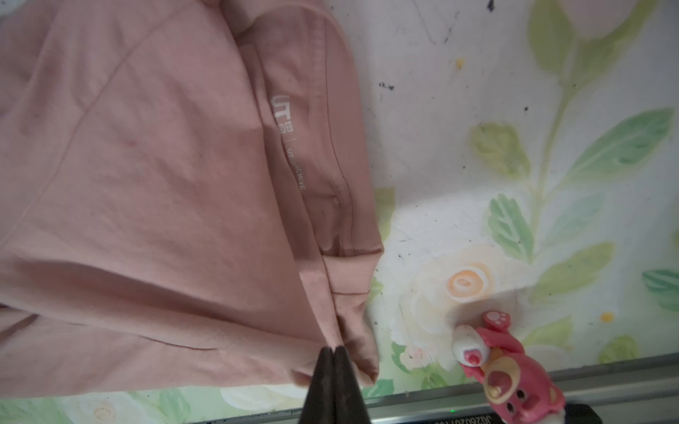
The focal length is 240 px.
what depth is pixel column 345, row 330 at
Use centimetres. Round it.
17 cm.
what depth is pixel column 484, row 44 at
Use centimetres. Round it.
12 cm.
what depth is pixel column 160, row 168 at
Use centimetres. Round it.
11 cm.
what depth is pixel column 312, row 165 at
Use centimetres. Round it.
14 cm.
